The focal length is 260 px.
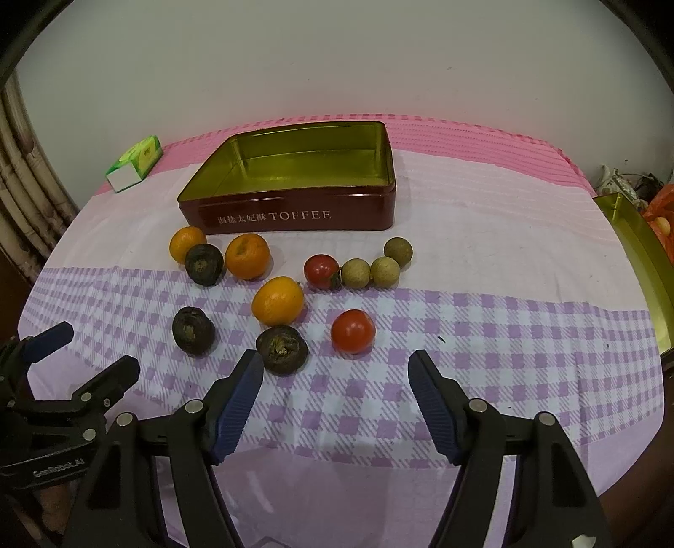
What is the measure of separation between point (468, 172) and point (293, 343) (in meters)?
0.317

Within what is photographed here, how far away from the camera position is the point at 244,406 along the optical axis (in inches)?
3.41

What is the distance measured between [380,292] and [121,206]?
0.507 metres

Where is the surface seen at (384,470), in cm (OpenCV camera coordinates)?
(3.2, 11.8, 13.4)

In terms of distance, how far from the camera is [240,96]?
16.45 inches

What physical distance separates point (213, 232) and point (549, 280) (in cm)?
36.4

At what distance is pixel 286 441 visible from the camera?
150 mm

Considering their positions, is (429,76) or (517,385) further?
(429,76)

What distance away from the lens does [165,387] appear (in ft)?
0.571

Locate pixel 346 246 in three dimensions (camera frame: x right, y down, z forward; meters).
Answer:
(0.011, -0.036, 0.240)

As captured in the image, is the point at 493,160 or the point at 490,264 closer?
the point at 490,264

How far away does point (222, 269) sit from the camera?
23.9 centimetres

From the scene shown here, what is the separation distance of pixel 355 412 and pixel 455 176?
1.001 ft

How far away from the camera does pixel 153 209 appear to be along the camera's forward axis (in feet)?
1.076

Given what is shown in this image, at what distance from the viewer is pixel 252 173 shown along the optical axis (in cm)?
33.8

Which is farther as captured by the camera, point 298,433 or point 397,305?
point 397,305

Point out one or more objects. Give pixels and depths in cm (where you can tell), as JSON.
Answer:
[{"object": "small tomato", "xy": [322, 271], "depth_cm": 20.0}, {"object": "larger tomato", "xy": [352, 331], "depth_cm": 16.5}, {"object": "table", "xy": [505, 202], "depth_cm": 26.4}, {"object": "open toffee tin", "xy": [294, 185]}]

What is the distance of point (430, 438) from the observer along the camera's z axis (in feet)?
0.466
